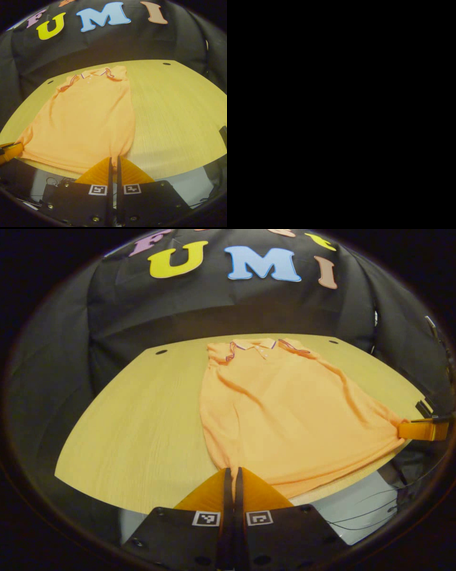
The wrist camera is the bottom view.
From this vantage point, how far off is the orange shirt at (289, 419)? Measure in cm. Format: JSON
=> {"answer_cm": 22.5}
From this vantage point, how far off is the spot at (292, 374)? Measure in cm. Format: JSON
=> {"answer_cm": 33.5}
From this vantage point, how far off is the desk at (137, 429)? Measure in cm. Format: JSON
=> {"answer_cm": 24.2}
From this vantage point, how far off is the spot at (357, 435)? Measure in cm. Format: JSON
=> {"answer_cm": 17.2}
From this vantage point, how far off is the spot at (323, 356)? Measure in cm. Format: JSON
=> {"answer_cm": 45.0}
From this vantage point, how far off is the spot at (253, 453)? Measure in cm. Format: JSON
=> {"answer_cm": 18.1}
